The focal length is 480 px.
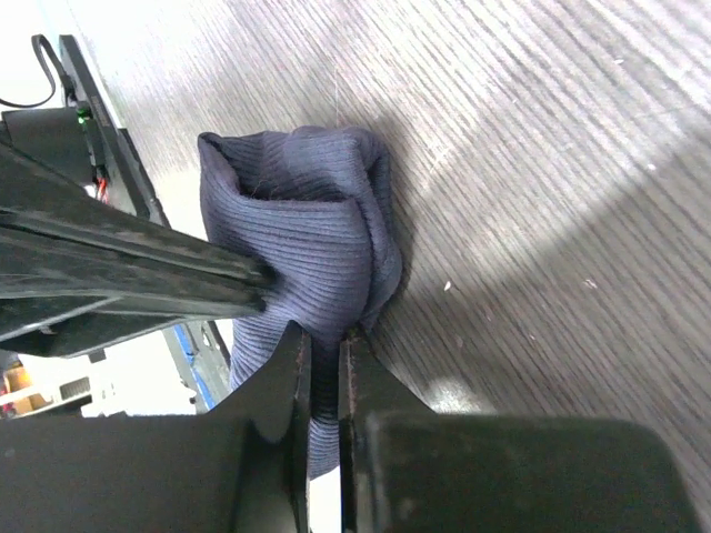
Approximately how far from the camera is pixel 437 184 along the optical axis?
117 mm

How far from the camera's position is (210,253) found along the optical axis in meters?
0.12

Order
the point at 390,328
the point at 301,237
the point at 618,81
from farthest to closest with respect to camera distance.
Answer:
the point at 390,328 → the point at 301,237 → the point at 618,81

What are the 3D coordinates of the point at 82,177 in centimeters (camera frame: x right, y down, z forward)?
(-20.8, -6.8, 35.7)

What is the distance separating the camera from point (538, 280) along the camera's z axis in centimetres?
10.1

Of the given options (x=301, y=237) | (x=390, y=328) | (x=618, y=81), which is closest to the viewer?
(x=618, y=81)

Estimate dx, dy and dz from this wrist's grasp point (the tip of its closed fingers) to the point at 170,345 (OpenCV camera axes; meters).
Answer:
(-0.134, 0.041, 0.215)

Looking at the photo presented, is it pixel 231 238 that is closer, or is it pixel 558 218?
pixel 558 218

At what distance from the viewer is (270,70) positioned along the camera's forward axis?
0.16 metres

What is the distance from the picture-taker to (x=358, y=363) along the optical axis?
0.350 ft

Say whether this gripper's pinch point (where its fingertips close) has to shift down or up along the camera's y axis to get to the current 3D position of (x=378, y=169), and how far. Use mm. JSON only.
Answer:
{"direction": "up", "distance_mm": 45}

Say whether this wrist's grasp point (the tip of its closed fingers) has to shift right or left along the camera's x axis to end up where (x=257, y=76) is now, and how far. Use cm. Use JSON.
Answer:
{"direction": "left", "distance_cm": 2.6}

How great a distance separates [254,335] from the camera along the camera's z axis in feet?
0.46

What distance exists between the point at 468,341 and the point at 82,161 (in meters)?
0.34

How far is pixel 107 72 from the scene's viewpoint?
0.33 metres

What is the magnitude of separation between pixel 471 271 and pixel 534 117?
38 millimetres

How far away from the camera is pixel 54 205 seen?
0.11 meters

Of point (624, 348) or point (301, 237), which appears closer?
point (624, 348)

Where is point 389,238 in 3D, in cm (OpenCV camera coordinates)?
(0.9, -0.7, 12.3)

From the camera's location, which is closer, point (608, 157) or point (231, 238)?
point (608, 157)

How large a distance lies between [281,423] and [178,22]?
209 mm

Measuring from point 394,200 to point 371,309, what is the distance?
1.20 inches

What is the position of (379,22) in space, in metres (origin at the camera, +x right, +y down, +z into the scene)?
(0.006, -0.060, 0.119)

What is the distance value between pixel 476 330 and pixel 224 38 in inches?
5.75

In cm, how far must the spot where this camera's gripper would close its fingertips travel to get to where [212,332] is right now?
15.8

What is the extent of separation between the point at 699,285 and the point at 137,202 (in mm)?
327

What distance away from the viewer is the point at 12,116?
33.2cm
